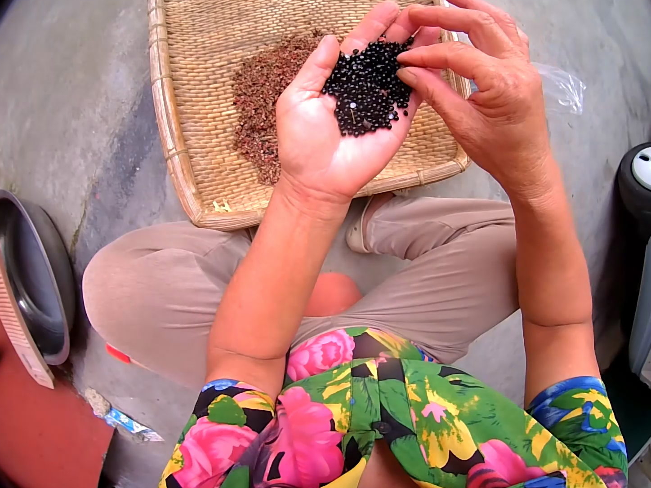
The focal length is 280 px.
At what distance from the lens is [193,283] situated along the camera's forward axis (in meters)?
0.25

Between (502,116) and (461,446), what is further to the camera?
(461,446)

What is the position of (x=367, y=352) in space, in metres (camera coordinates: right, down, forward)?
(0.049, 0.133, 0.321)

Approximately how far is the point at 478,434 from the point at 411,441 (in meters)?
0.06

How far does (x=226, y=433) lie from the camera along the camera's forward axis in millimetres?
160

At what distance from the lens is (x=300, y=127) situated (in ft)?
0.50

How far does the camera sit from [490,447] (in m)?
0.14

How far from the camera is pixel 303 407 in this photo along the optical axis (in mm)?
195

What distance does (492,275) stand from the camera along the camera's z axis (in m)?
0.27

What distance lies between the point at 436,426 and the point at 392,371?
0.08 metres

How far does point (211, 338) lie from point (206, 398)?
0.07 meters

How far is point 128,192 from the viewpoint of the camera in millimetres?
549

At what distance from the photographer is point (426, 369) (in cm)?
23.9

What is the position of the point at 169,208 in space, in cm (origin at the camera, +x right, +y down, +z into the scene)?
(-36.2, -8.1, 56.5)

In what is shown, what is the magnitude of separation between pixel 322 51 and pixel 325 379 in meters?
0.27

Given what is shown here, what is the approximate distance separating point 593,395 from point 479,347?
2.864 ft

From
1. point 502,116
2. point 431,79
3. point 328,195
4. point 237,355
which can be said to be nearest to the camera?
point 502,116

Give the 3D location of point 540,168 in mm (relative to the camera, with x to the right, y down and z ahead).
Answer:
(126, -46, 124)

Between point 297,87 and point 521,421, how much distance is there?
0.970ft

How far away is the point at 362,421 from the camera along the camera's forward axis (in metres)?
0.18

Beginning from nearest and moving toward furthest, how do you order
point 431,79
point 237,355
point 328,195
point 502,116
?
point 502,116 → point 431,79 → point 328,195 → point 237,355

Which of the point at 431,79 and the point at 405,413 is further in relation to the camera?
the point at 405,413
